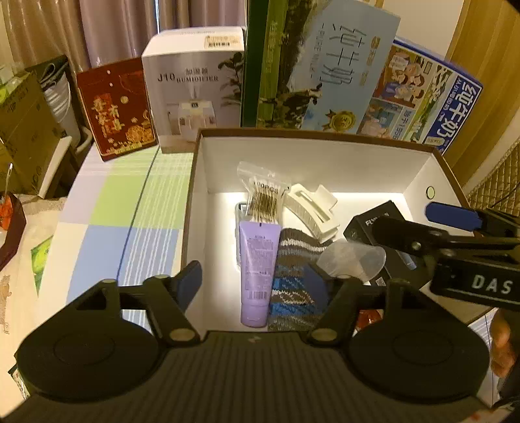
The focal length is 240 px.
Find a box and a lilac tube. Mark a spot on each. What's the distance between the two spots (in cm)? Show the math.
Box: at (194, 68), depth ≈ 26.6 cm
Lilac tube: at (259, 238), depth ≈ 25.3 cm
Gap in the image plane ≈ 22.4 cm
Depth gap = 26.6 − 25.3 = 1.3 cm
Total distance = √(gap in the image plane² + depth gap²) = √(22.4² + 1.3²) = 22.4 cm
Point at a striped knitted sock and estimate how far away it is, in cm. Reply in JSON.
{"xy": [293, 310], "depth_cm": 23.5}
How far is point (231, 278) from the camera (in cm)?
27.8
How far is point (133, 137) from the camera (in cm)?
35.4
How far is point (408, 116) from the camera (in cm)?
37.9
